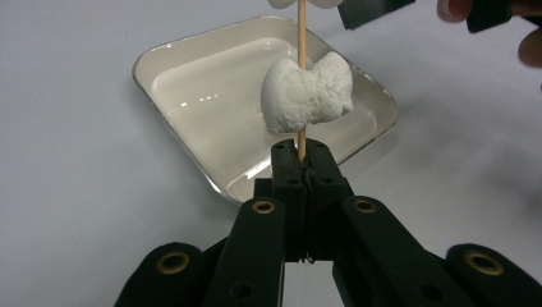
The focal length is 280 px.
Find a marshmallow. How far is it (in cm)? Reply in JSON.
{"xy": [306, 95], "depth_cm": 9.2}
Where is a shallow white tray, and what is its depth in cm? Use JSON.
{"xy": [198, 74], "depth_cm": 21.5}
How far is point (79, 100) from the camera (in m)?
0.19
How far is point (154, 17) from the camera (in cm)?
25.3
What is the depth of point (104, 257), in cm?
13.4
